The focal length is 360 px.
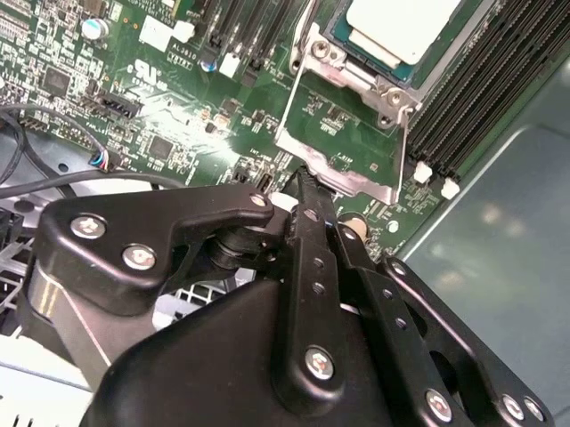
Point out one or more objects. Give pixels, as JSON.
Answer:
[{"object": "cpu cover", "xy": [365, 183]}]

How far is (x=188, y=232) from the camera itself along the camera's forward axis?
0.090m

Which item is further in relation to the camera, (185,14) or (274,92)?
(274,92)

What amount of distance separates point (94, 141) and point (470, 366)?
0.184 m

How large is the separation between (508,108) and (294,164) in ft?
0.393

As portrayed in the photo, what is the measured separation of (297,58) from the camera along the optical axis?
17.4 cm

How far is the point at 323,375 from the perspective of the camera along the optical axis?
0.198ft

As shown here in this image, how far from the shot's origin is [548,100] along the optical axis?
0.594ft

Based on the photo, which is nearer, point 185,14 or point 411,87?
point 185,14

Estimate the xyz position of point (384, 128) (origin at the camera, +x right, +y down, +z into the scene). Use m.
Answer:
(0.055, -0.046, 0.194)

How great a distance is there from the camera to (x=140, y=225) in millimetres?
77

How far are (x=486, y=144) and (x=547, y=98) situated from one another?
0.035 metres

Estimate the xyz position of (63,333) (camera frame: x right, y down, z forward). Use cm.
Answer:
(-4.2, 2.3, 6.7)

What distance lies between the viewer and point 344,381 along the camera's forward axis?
62 millimetres

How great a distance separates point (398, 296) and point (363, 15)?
13.0 centimetres

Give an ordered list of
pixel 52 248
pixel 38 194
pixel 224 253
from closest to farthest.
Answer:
pixel 52 248 < pixel 224 253 < pixel 38 194

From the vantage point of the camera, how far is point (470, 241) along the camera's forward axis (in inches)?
7.81

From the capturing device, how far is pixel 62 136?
19.1 centimetres
